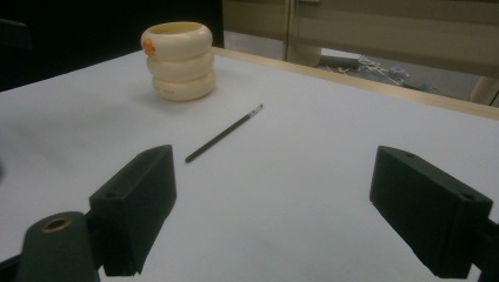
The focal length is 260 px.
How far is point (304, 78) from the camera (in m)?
0.47
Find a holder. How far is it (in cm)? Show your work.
Position in the image: (178, 60)
Edges: (147, 63), (213, 58)
Size in the image = sqrt((213 - 147)^2 + (63 - 58)^2) = 66 px
Actual size ≈ 9.6 cm
Distance = focal length * actual size / size in the image = 260 * 9.6 / 66 = 37.8 cm
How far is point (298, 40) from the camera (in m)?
1.82
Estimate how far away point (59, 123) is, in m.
0.35
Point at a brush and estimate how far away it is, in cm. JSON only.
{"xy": [224, 134], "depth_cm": 32.3}
